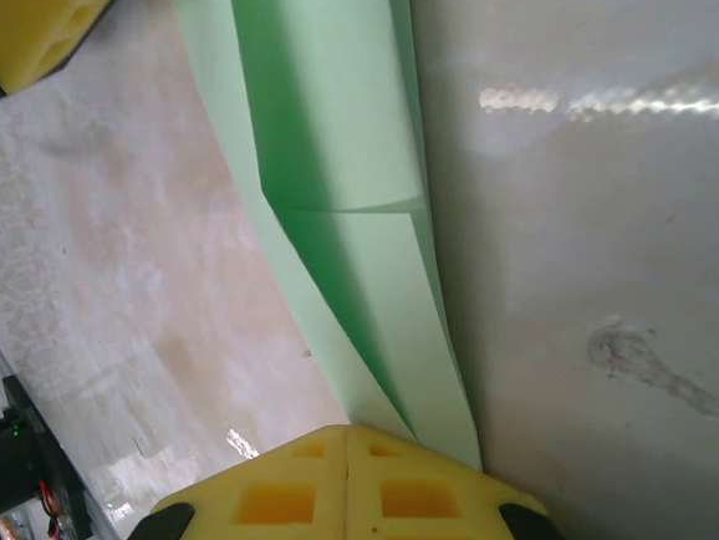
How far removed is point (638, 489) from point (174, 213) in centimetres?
11.2

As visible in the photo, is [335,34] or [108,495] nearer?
[335,34]

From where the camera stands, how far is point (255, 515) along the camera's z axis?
0.227ft

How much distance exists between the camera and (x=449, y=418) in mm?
74

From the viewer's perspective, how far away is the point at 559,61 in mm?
52

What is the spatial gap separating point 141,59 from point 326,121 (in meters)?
0.070

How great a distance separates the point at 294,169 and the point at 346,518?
0.055 metres

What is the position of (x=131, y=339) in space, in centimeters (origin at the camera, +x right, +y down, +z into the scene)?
(-8.3, 2.5, 17.4)

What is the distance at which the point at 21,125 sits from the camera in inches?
8.44

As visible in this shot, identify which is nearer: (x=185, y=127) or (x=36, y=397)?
(x=185, y=127)

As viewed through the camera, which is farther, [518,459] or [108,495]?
[108,495]

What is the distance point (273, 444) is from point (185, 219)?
5.9 cm

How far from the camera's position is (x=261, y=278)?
4.06 inches

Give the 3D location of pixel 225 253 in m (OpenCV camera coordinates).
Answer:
(-0.031, -0.004, 0.111)

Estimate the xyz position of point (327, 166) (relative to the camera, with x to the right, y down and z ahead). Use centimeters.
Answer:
(-0.5, -1.7, 7.9)

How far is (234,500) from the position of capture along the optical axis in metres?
0.065

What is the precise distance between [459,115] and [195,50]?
2.48 inches

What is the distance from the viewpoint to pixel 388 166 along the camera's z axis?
7.1cm

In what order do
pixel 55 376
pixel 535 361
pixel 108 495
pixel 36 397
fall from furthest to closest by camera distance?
pixel 36 397 → pixel 55 376 → pixel 108 495 → pixel 535 361

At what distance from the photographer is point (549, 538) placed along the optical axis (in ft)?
0.186

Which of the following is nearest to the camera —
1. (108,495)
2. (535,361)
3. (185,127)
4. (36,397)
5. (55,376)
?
(535,361)

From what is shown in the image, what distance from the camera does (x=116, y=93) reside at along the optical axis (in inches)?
5.26

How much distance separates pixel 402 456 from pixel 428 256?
3.2cm
